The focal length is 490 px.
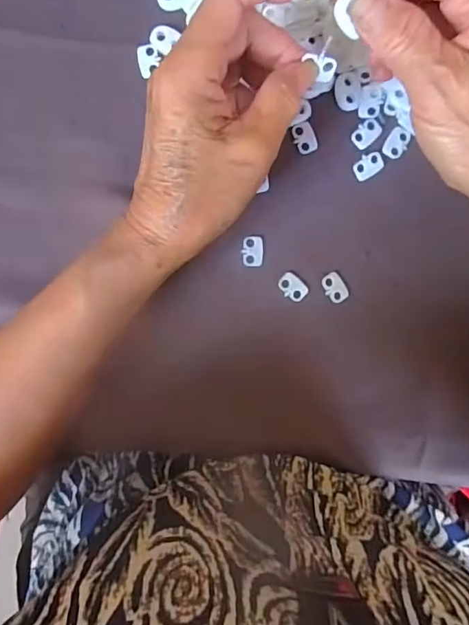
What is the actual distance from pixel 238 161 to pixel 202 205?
25 mm

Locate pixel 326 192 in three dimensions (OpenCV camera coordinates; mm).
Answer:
(56, -75, 310)

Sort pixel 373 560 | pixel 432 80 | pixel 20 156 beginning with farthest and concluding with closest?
1. pixel 20 156
2. pixel 373 560
3. pixel 432 80

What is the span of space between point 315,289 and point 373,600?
16.5 cm

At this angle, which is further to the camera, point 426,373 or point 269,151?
point 426,373

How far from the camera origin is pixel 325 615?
0.680 ft

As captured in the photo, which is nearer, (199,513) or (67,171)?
(199,513)

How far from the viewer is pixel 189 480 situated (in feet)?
0.945

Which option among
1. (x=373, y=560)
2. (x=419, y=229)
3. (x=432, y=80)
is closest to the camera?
(x=432, y=80)

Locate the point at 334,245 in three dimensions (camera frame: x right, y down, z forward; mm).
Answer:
(62, -43, 315)

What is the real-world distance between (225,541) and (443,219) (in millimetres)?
223

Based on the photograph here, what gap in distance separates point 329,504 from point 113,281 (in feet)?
0.560

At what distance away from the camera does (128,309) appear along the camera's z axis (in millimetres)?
247

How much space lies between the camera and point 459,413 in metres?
0.335

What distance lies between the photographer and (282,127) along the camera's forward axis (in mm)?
225

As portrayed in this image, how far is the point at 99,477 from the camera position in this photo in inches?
14.21

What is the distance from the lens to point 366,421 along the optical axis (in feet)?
1.091

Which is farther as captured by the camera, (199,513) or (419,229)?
(419,229)

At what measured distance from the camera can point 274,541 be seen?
0.802ft

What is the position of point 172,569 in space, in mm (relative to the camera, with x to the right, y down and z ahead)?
(-27, 108, 214)

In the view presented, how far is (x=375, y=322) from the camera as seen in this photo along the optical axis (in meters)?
0.323

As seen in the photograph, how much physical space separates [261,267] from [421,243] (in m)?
0.100
